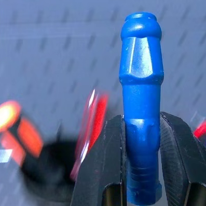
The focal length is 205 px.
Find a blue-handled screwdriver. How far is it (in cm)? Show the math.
Position in the image: (141, 128)
Edge pixels: (123, 109), (159, 109)
Apparent size = 159 − 123 = 36 px
Real size ≈ 1.6 cm
Distance = focal length × real size / apparent size = 205 × 1.6 / 36 = 9.1 cm
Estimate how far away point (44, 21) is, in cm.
22.4
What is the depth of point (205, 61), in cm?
26.7
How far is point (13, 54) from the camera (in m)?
0.24
